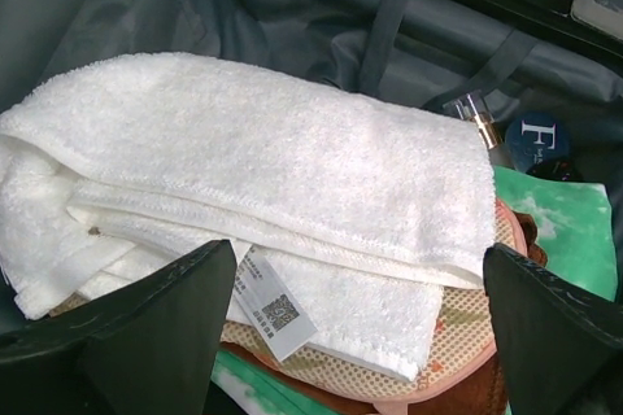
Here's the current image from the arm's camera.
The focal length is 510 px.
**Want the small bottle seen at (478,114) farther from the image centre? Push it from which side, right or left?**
left

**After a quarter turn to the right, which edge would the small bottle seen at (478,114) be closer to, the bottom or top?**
bottom

